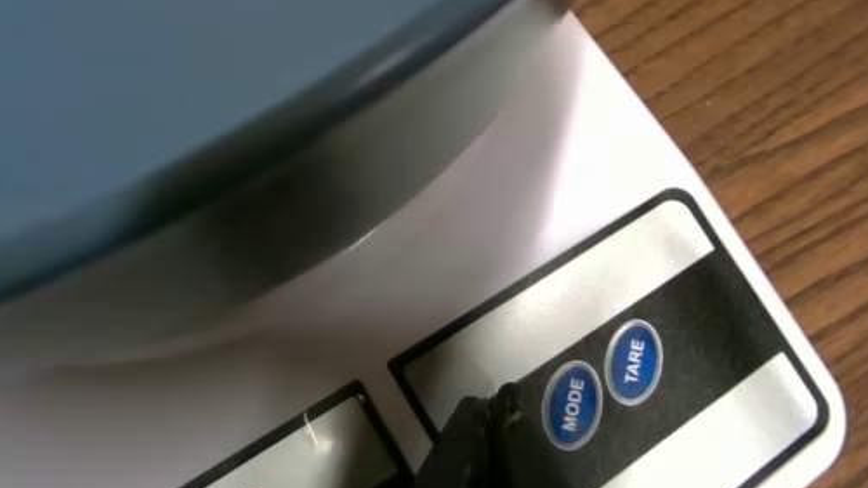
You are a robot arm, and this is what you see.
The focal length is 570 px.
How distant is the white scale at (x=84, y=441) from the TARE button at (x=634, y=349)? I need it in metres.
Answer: around 0.097 metres
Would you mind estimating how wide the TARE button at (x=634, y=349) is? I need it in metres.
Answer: around 0.011 metres
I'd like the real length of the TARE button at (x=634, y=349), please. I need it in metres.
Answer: around 0.016 metres
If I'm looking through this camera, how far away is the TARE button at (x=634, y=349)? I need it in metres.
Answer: around 0.107 metres
